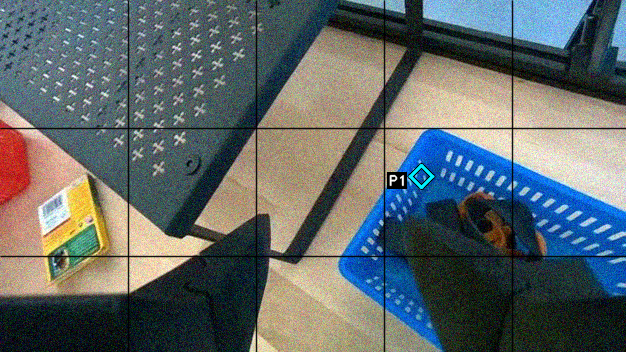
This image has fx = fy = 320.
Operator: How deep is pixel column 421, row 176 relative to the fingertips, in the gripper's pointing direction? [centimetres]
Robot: 12.0 cm
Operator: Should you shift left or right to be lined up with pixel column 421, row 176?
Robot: right
